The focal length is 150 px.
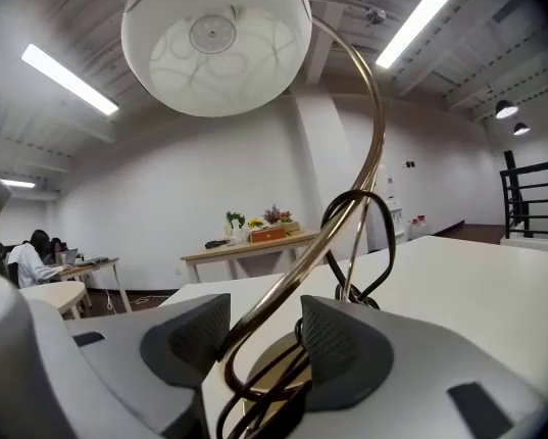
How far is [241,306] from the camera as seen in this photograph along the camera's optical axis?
0.264 metres

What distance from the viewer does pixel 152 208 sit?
195.8cm

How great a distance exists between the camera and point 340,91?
6.709 feet

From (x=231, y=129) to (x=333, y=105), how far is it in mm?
1526

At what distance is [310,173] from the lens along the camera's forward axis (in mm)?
2036

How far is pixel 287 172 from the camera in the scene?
6.848ft

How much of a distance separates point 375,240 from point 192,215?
2613mm

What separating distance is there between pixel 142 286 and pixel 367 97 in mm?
5198

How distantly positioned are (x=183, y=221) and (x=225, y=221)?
633mm

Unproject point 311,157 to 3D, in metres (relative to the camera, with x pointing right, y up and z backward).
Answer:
(0.490, 0.790, -1.875)

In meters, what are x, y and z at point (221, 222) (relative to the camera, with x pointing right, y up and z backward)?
(-0.718, -0.037, -2.050)

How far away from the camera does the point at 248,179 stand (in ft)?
6.729

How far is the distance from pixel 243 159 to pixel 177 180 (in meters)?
1.026

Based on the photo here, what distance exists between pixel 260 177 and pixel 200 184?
860 millimetres

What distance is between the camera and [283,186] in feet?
6.863

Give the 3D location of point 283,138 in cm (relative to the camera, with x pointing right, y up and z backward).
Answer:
(14.2, 116.6, -206.1)

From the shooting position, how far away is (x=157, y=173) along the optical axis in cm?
193.8

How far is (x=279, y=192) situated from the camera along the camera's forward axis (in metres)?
2.091
